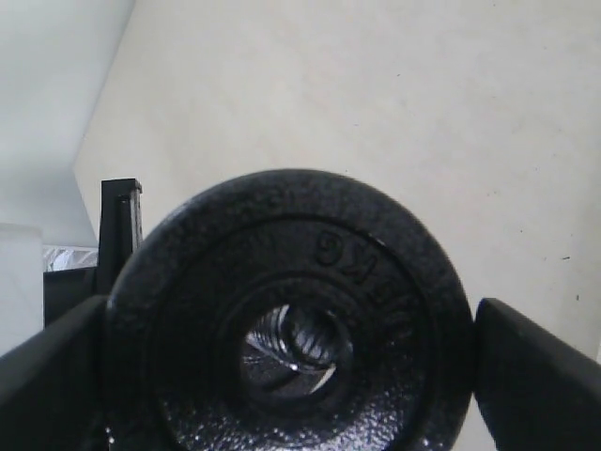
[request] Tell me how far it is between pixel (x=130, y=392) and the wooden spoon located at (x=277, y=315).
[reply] Not found.
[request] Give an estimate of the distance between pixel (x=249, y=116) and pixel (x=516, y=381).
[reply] 400 mm.
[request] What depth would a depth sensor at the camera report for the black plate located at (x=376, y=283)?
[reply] 102 mm.
